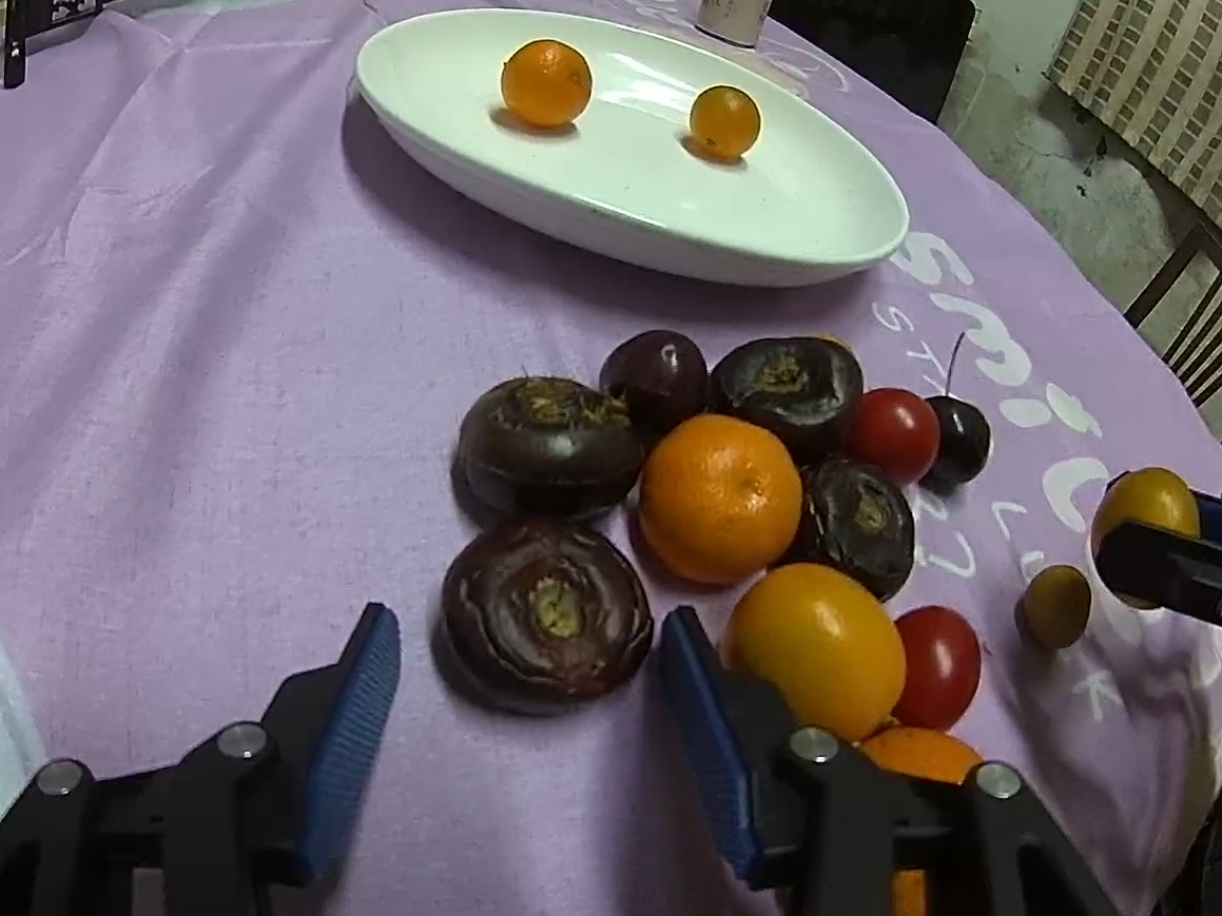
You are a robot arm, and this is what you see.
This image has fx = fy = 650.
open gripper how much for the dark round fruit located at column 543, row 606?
0.039 metres
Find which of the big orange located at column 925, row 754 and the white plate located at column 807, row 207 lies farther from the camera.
The white plate
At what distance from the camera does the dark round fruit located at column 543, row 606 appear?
0.116 metres
